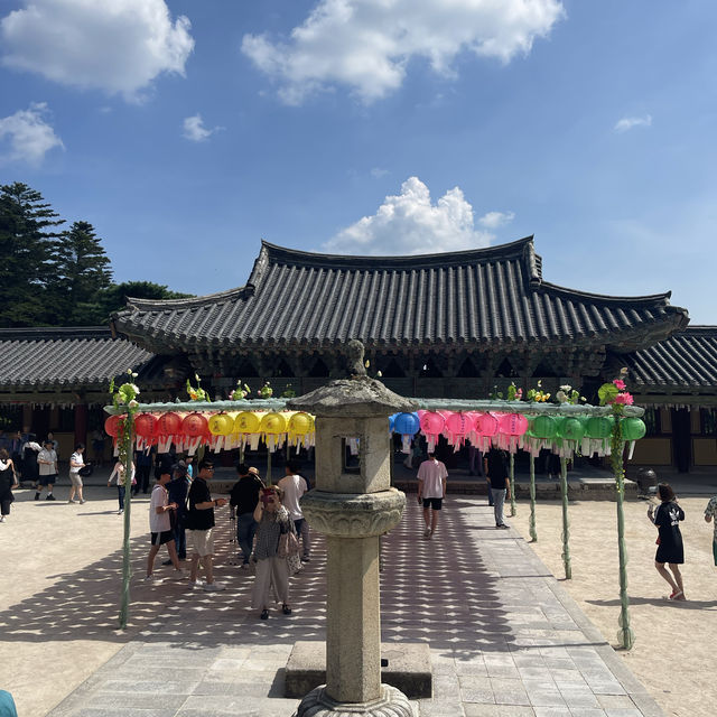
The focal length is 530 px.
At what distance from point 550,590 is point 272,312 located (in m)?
14.1

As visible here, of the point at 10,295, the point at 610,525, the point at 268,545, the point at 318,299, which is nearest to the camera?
the point at 268,545

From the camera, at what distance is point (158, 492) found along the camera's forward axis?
8773 millimetres

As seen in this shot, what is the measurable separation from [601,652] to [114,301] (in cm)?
4142

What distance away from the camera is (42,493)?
17.8m

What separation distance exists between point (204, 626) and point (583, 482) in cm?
1328

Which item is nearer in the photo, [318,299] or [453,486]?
[453,486]

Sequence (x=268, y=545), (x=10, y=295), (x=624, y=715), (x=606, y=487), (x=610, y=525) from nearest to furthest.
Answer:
(x=624, y=715)
(x=268, y=545)
(x=610, y=525)
(x=606, y=487)
(x=10, y=295)

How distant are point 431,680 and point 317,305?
630 inches

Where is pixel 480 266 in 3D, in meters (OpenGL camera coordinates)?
(5.08, 3.86, -22.30)

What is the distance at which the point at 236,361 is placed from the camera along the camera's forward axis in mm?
18984

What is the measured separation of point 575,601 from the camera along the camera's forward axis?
806 centimetres

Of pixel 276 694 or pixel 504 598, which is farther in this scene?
pixel 504 598

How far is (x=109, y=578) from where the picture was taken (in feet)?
30.3

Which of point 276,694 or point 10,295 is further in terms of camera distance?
point 10,295

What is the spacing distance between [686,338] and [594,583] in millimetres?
17120

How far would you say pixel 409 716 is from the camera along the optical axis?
14.6 ft

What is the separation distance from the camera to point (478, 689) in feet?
17.5

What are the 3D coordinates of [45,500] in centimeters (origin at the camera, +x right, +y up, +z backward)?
(-973, -440, -1658)

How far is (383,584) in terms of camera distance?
8.70 m

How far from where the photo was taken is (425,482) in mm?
11219

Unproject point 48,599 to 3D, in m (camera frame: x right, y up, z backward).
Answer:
(-4.77, -3.72, -8.22)

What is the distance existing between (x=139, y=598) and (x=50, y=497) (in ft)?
33.9
